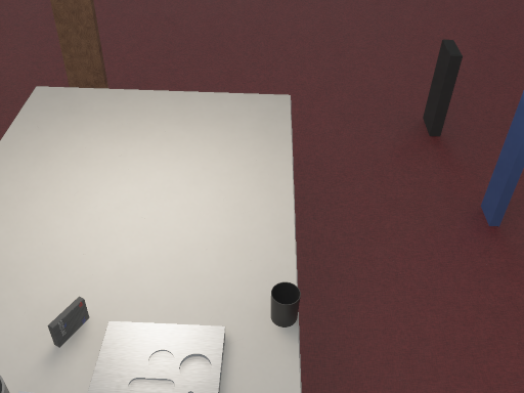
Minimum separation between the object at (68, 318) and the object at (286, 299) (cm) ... 29
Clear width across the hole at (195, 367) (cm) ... 5
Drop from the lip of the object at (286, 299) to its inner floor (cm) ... 5
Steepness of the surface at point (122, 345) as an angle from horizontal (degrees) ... 0
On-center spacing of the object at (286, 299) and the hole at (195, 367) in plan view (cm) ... 17
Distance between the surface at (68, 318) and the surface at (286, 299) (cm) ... 35
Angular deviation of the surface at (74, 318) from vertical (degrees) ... 0
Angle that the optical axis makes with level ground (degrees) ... 40
